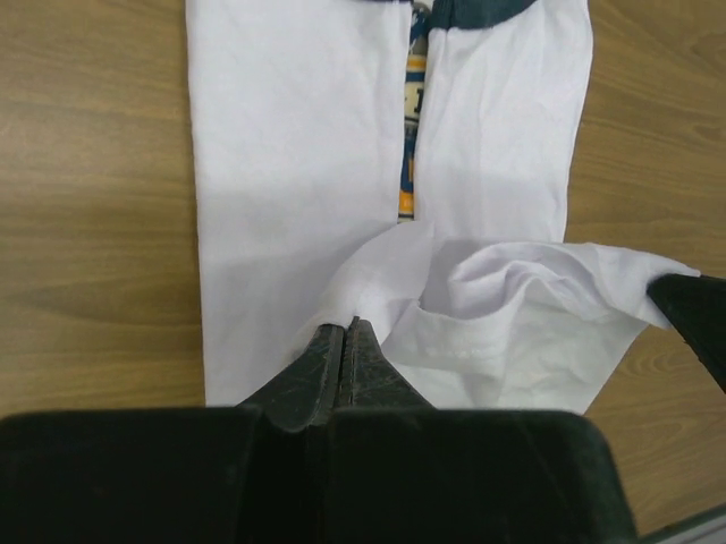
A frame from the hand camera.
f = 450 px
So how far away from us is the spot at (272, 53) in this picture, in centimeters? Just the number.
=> 20.7
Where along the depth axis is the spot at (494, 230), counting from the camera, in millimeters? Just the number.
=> 279
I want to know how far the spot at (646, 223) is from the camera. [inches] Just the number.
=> 14.4
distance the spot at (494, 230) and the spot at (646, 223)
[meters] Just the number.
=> 0.177
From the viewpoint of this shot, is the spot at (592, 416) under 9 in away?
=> No
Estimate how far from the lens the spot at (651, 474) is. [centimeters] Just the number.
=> 44.1
